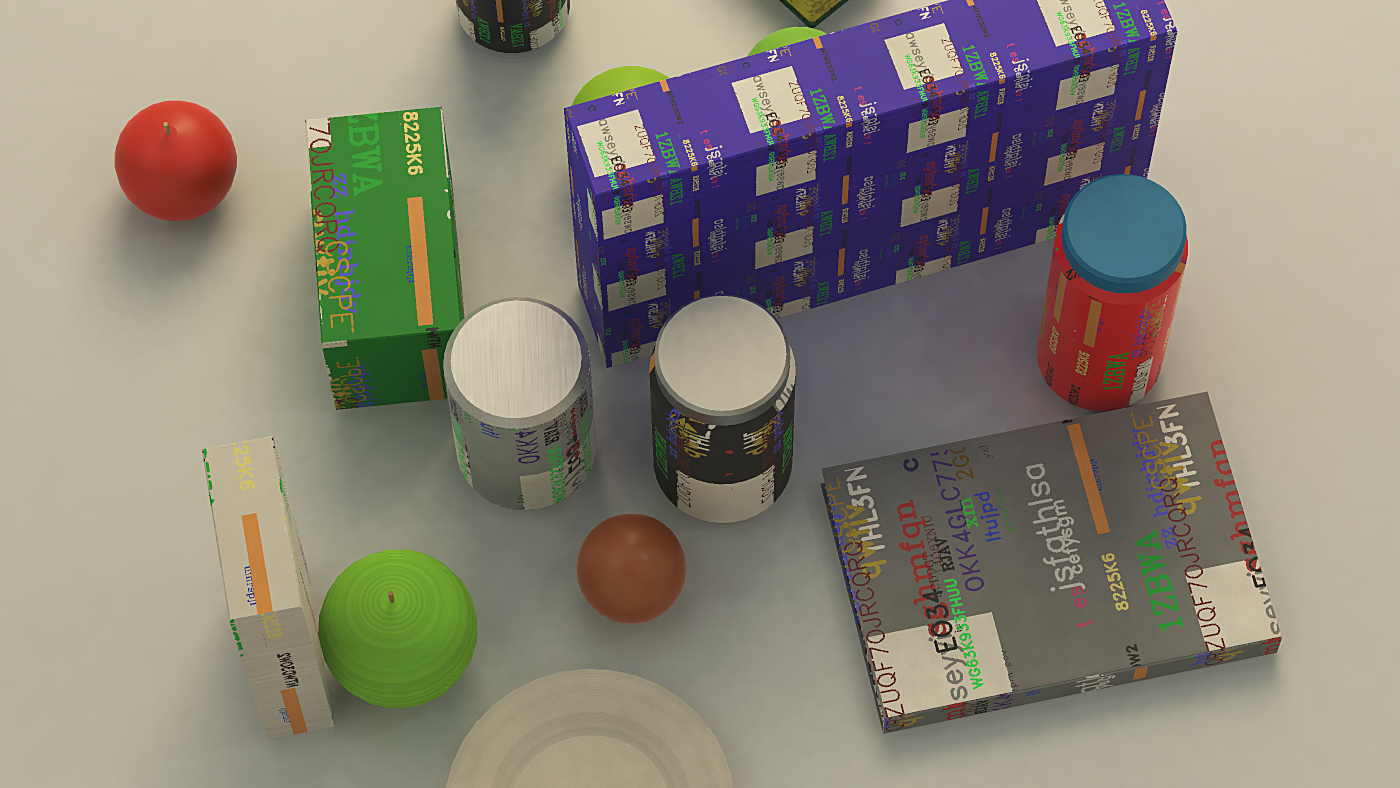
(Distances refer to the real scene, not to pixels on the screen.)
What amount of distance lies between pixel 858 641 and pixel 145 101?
1.661 ft

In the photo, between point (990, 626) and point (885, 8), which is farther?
point (885, 8)

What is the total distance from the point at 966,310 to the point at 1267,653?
249 mm

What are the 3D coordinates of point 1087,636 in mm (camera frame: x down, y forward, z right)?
(124, 1933, 198)

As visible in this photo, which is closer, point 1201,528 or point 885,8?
point 1201,528

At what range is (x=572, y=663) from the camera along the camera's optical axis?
6.401 feet

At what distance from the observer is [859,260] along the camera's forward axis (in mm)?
2003

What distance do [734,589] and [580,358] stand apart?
0.515ft

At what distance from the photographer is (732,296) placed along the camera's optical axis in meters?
1.892

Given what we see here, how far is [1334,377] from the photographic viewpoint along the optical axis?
2.018 m

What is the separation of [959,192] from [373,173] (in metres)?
0.307

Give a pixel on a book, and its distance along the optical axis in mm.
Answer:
[1048, 562], 1951 mm

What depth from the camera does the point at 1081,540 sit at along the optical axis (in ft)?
6.418

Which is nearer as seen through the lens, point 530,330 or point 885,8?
point 530,330

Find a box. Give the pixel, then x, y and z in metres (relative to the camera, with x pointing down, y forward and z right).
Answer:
(267,587), at (0.092, 1.795, -0.206)

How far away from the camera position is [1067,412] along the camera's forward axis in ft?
6.595

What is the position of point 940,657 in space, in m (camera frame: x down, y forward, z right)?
(0.135, 1.929, 0.123)

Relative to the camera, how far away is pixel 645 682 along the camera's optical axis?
1.931 meters

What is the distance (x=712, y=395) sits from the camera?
6.129ft
